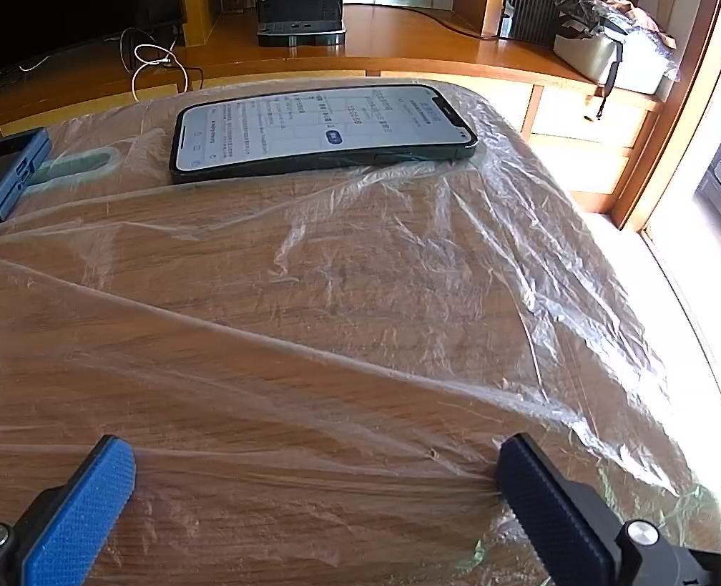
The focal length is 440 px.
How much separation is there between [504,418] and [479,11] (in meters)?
1.42

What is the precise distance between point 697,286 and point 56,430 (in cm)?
167.2

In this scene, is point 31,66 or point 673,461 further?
point 31,66

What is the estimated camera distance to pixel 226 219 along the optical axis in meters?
0.16

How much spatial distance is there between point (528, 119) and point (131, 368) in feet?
4.19

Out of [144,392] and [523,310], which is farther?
[523,310]

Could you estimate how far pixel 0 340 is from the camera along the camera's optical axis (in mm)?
121

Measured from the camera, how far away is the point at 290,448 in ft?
0.36

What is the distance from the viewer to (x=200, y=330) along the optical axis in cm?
13.1

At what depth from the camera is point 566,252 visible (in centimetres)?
16.6

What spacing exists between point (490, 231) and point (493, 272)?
2.2 centimetres

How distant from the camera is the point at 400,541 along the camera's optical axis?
0.10m

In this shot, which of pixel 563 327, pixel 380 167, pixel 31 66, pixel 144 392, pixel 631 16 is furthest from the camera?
pixel 31 66

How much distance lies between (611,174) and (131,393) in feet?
5.22

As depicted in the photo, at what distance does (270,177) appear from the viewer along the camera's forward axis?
18.0 centimetres

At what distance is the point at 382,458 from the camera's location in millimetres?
111

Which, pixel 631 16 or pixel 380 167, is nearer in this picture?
pixel 380 167

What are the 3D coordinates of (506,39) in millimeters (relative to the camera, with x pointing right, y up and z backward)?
(480, 809, -1186)

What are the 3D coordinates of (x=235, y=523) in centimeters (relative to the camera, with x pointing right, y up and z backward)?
(-3.1, -5.8, -9.6)

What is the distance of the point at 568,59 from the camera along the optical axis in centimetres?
109.2

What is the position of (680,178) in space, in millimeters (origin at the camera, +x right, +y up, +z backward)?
(1118, 411, -1195)

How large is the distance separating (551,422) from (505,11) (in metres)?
1.44

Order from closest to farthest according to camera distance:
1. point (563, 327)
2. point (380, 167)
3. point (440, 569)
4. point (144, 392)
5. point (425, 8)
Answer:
1. point (440, 569)
2. point (144, 392)
3. point (563, 327)
4. point (380, 167)
5. point (425, 8)
